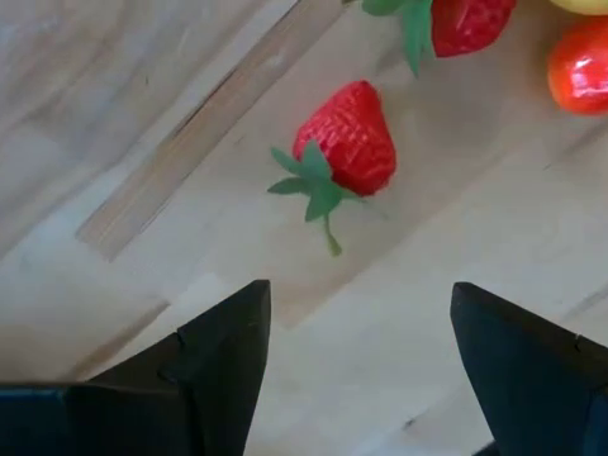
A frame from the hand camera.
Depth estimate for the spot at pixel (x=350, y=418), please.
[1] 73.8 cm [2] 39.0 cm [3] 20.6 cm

3

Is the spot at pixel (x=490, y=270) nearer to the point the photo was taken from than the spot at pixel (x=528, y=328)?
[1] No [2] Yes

1

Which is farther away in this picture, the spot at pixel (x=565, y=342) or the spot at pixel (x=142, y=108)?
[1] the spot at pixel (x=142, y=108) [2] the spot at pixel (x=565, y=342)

1

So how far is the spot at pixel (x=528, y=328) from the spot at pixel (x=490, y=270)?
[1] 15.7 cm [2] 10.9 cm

2

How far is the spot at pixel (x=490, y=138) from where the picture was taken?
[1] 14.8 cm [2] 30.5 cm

1

